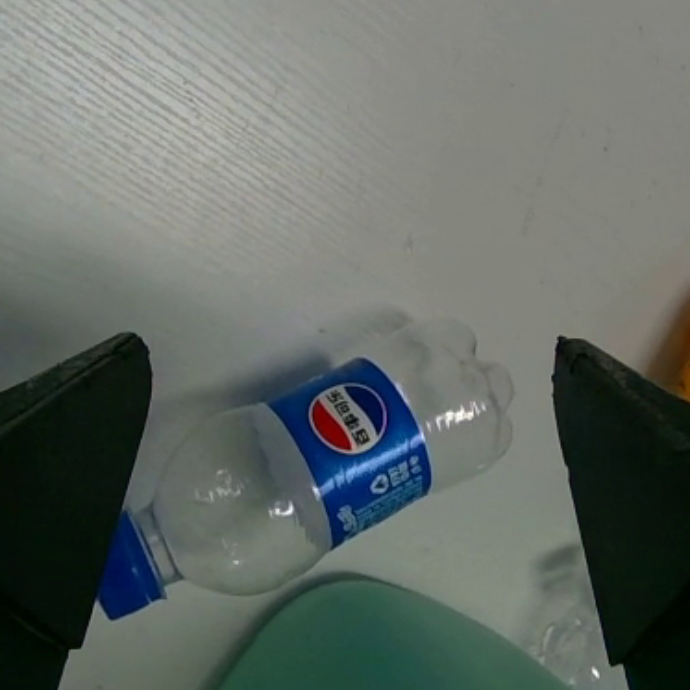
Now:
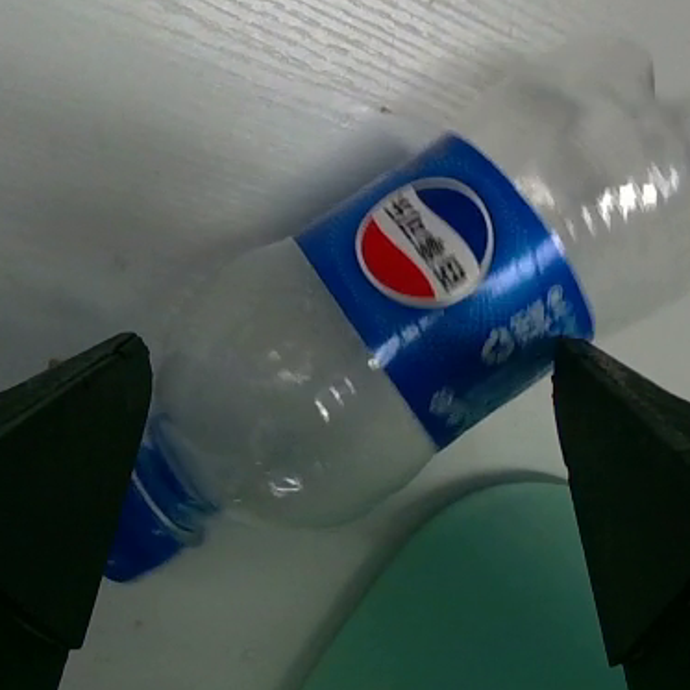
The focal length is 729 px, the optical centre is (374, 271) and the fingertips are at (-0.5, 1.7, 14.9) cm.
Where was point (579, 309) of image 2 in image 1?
[425, 472]
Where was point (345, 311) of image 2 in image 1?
[299, 449]
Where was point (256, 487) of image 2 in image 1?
[212, 562]
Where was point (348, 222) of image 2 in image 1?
[304, 400]
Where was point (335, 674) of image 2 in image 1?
out of view
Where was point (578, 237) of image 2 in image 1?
[430, 430]
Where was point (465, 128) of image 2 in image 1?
[372, 356]
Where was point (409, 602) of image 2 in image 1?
[282, 660]
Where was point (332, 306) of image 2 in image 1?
[291, 446]
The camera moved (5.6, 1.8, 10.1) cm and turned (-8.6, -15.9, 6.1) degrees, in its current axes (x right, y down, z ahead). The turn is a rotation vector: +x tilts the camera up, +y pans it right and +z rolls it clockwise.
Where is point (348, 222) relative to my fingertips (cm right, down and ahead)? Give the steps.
Match in image 1: (304, 400)
Lens distortion: small
Corrected for the turn = (304, 400) rotated by (8.6, 15.9, -6.1) degrees = (516, 286)
Shift in x = 516 − 348 = 168 px
Pixels from centre = 516 − 374 = 142 px
Depth = (focal length × move right − pixels from centre × move ahead) / shift = (729 × 5.6 − 142 × 10.1) / 168 = (4082.4 − 1434.2) / 168 = 2648.2 / 168 = 15.8 cm
Right of the camera = (x − centre x) × depth / focal length = (348 − 374) × 15.8 / 729 = -0.6 cm
Down from the camera = (y − centre y) × depth / focal length = (222 − 271) × 15.8 / 729 = -1.1 cm
From the fingertips = (right, down, depth) − fingertips = (-0.6, -1.1, 15.8) − (-0.5, 1.7, 14.9) = (-0.1, -2.8, 0.9) cm
Between the fingers? no
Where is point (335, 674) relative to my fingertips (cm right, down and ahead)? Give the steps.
Match in image 1: out of view, so can't triangulate
Depth ≈ 20.1 cm
Right of the camera = (x − centre x) × depth / focal length = (335 − 374) × 20.1 / 729 = -1.1 cm
Down from the camera = (y − centre y) × depth / focal length = (674 − 271) × 20.1 / 729 = 11.1 cm
From the fingertips = (right, down, depth) − fingertips = (-1.1, 11.1, 20.1) − (-0.5, 1.7, 14.9) = (-0.6, 9.4, 5.2) cm
Between the fingers? no
